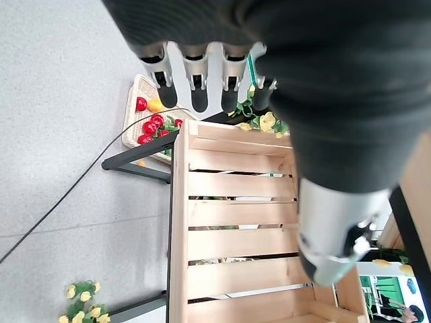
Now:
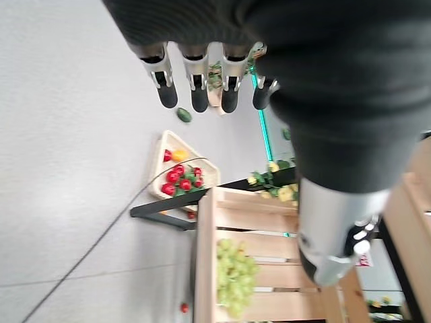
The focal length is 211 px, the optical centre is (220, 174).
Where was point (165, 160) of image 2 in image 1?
[139, 109]
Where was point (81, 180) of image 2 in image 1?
[37, 127]
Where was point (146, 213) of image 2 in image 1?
[119, 164]
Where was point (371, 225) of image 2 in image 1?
on the gripper
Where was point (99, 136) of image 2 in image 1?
[54, 76]
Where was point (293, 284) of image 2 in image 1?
[277, 220]
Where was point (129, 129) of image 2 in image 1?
[92, 70]
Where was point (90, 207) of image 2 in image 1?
[52, 157]
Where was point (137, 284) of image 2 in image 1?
[117, 237]
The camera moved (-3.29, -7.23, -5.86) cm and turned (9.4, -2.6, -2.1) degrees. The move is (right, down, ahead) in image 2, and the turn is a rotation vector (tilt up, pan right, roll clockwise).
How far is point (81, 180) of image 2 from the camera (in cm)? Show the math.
Match in image 1: (37, 127)
Lens distortion: small
With the camera's turn undone = (37, 127) rotated by (-9.4, 2.6, 2.1) degrees = (58, 157)
Disparity in x = 58 - 81 = -23 px
Pixels from centre = 58 - 220 = -162 px
Depth = (focal length * move right - pixels from centre * move ahead) / disparity = (211 * (-3.29) - (-162) * (-5.86)) / (-23) = (-694.19 - 949.32) / (-23) = -1643.51 / (-23) = 71.5 cm
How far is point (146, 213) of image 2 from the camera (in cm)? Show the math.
Match in image 1: (119, 164)
Lens distortion: small
With the camera's turn undone = (119, 164) rotated by (-9.4, 2.6, 2.1) degrees = (130, 195)
Disparity in y = 195 - 213 = -18 px
Pixels from centre = 195 - 174 = 21 px
Depth = (focal length * move down - pixels from centre * move ahead) / disparity = (211 * (-7.23) - 21 * (-5.86)) / (-18) = (-1525.53 - (-123.06)) / (-18) = -1402.47 / (-18) = 77.9 cm
